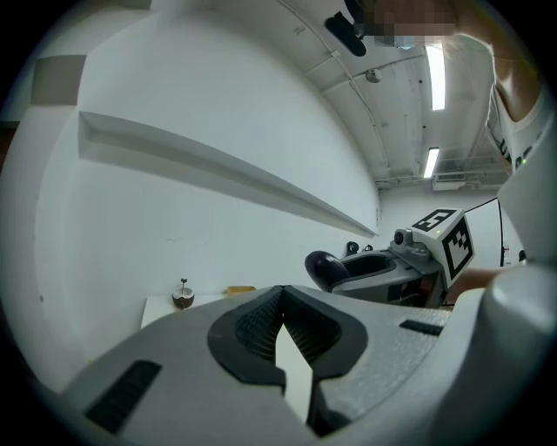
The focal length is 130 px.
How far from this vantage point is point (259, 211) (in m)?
0.866

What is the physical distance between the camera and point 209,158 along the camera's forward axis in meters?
0.614

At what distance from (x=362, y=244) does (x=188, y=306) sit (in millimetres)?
3033

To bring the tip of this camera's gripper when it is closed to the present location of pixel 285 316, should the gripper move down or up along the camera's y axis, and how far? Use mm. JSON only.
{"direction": "down", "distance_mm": 27}

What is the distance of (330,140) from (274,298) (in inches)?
67.11

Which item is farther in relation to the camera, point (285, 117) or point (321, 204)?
point (321, 204)

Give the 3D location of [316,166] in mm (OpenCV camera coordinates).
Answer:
(317, -479, 1091)

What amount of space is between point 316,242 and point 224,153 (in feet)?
3.702

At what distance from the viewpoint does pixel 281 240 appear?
99.4 cm

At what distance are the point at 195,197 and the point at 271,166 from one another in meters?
0.454

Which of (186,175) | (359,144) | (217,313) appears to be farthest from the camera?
(359,144)

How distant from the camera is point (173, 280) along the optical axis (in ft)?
1.679

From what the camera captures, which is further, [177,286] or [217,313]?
[177,286]

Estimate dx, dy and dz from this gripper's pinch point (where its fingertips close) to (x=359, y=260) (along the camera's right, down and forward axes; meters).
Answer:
(0.116, 0.007, 0.073)

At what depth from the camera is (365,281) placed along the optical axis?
0.117 meters

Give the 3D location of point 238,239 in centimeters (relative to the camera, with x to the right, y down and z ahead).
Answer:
(-25.2, 11.3, 76.0)

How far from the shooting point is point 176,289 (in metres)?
0.476

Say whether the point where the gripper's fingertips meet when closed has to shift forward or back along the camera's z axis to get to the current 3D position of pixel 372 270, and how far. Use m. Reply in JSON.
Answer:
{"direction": "forward", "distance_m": 0.058}

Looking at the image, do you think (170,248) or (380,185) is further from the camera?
(380,185)

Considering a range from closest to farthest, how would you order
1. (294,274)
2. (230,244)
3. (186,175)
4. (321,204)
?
(186,175) → (230,244) → (294,274) → (321,204)

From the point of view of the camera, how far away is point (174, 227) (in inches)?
21.02

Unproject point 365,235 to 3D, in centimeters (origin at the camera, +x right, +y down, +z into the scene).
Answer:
(200.1, 34.1, 275.6)

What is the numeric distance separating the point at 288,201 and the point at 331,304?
3.306 ft

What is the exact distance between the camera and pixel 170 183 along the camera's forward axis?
51.6cm

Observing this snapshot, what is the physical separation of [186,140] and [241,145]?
268 mm

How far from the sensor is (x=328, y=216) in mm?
1512

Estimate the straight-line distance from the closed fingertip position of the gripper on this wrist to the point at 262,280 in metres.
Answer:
0.851
